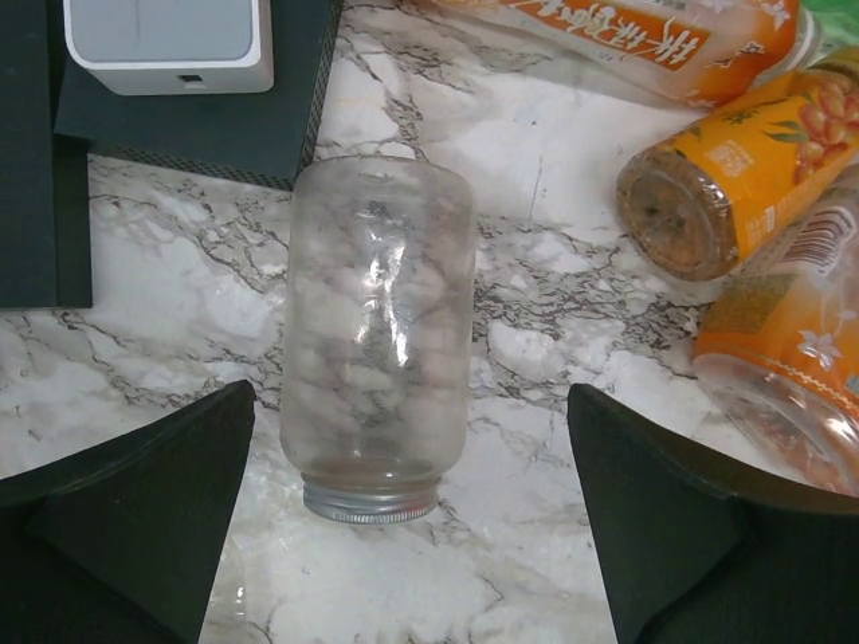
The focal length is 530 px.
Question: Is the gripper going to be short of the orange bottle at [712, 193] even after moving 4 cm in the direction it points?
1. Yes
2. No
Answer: 1. Yes

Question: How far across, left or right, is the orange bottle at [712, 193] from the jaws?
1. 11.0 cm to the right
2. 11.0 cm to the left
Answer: 1. 11.0 cm to the right

